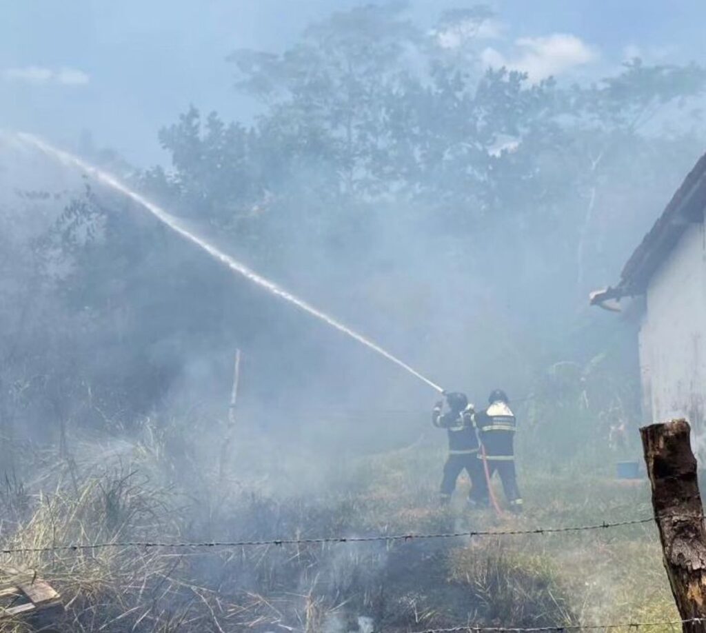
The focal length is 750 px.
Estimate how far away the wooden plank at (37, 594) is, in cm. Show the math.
Opposite edges: (19, 587), (60, 599)
Real size ≈ 27.3 cm
Size in pixels = √((60 − 19)² + (599 − 587)²) = 43 px
Depth = focal length × real size / size in pixels = 750 × 27.3 / 43 = 476.2 cm
